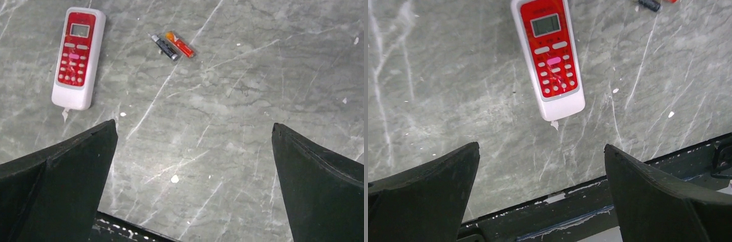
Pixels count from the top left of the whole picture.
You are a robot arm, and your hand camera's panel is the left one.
### The distance from the gripper fingertips to the batteries located at (x=183, y=48) is what? Answer in a sentence.
The gap is 18.9 cm.

